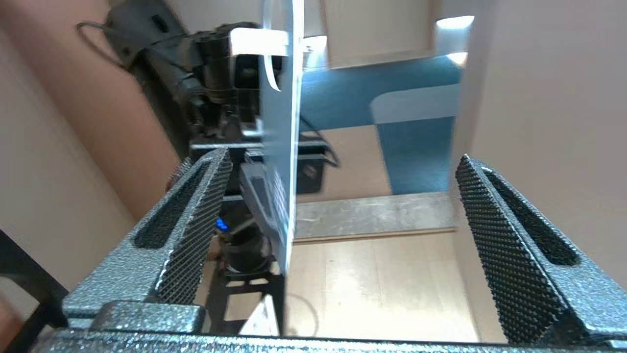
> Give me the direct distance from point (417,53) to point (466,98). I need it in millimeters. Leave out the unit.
2035
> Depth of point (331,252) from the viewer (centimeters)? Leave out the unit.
131.1
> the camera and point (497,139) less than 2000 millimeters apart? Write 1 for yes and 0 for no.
1
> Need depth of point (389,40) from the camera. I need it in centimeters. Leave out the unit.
285.2
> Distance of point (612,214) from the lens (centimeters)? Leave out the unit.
40.0
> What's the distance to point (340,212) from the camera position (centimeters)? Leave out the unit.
147.5
